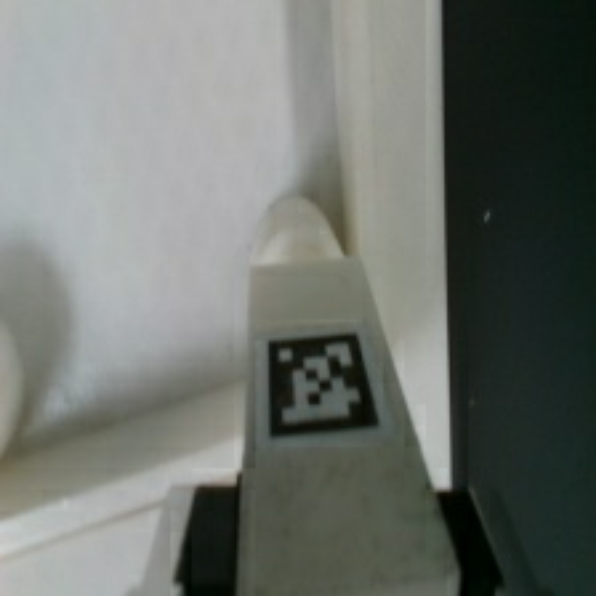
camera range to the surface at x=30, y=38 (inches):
5
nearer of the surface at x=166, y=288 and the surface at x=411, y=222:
surface at x=411, y=222
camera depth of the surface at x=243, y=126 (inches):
6
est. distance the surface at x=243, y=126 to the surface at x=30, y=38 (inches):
3
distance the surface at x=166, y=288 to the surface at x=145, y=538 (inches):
2
